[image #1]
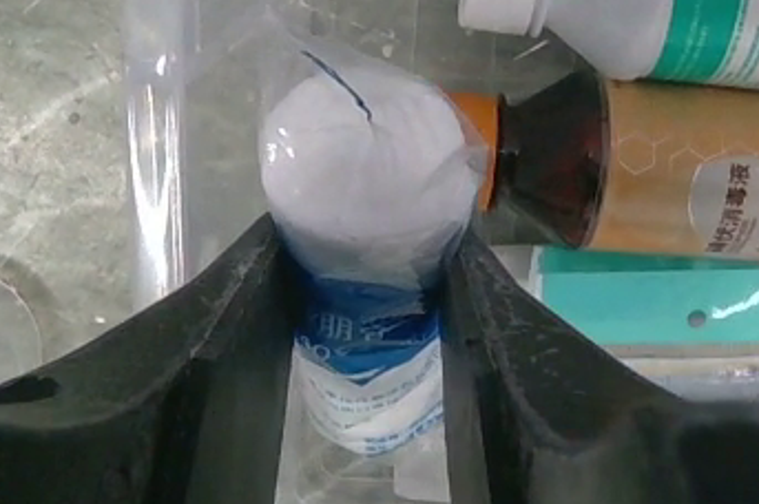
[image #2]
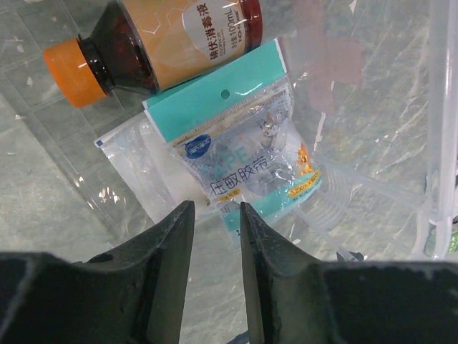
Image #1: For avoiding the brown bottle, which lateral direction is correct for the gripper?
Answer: left
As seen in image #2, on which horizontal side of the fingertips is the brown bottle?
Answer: left
